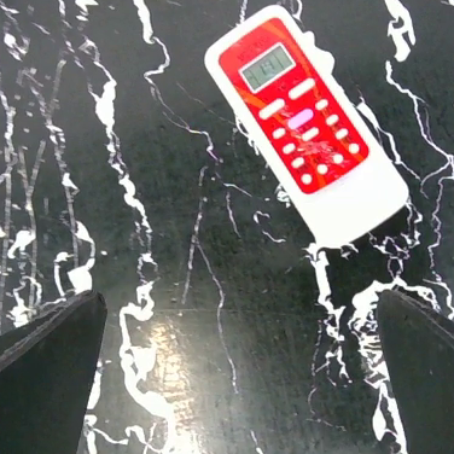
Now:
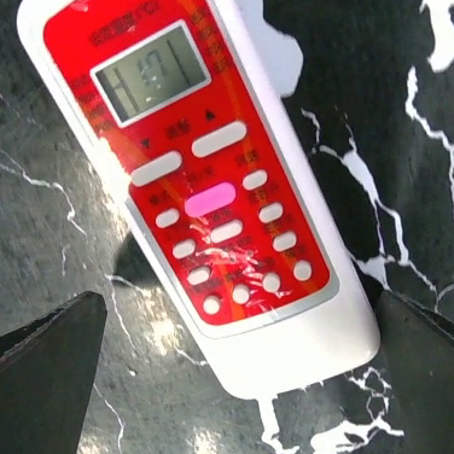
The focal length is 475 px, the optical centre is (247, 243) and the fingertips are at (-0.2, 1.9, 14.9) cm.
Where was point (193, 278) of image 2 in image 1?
[294, 164]
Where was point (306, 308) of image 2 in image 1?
[359, 171]
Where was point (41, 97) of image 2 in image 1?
[204, 89]
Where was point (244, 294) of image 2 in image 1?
[324, 168]
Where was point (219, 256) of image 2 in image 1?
[307, 149]
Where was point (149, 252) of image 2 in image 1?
[268, 154]
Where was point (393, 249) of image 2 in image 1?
[390, 154]
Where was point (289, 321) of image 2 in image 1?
[350, 181]
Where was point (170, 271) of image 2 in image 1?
[281, 162]
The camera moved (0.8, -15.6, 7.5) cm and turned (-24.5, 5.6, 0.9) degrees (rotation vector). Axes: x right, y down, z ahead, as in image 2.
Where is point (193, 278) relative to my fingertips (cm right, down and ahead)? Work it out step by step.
In image 1: (294, 164)
Lens distortion: small
With the camera's turn undone = (294, 164) rotated by (24.5, -5.6, -0.9) degrees = (248, -76)
Parallax in y = -76 − 278 = -354 px
Pixels from centre = -76 − 243 = -319 px
Depth = (focal length × move down − pixels from centre × move ahead) ÷ parallax = (475 × (-15.6) − (-319) × 7.5) ÷ (-354) = (-7410 − (-2392.5)) ÷ (-354) = -5017.5 ÷ (-354) = 14.2 cm
Right of the camera = (x − centre x) × depth ÷ focal length = (193 − 247) × 14.2 ÷ 475 = -1.6 cm
Down from the camera = (y − centre y) × depth ÷ focal length = (278 − 243) × 14.2 ÷ 475 = 1.0 cm
From the fingertips = (right, down, depth) − fingertips = (-1.6, 1.0, 14.2) − (-0.2, 1.9, 14.9) = (-1.4, -0.9, -0.7) cm
Between the fingers? maybe
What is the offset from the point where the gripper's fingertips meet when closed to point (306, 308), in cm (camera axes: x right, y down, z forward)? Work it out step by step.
In image 1: (359, 171)
Lens distortion: small
With the camera's turn undone = (359, 171) rotated by (24.5, -5.6, -0.9) degrees = (323, -65)
Parallax in y = -65 − 308 = -373 px
Pixels from centre = -65 − 243 = -308 px
Depth = (focal length × move down − pixels from centre × move ahead) ÷ parallax = (475 × (-15.6) − (-308) × 7.5) ÷ (-373) = (-7410 − (-2310)) ÷ (-373) = -5100 ÷ (-373) = 13.7 cm
Right of the camera = (x − centre x) × depth ÷ focal length = (306 − 247) × 13.7 ÷ 475 = 1.7 cm
Down from the camera = (y − centre y) × depth ÷ focal length = (308 − 243) × 13.7 ÷ 475 = 1.9 cm
From the fingertips = (right, down, depth) − fingertips = (1.7, 1.9, 13.7) − (-0.2, 1.9, 14.9) = (1.9, 0.0, -1.2) cm
Between the fingers? yes
